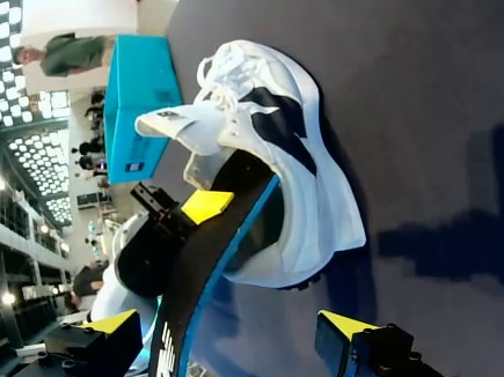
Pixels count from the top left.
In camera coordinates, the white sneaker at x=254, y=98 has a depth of 19.8 centimeters.
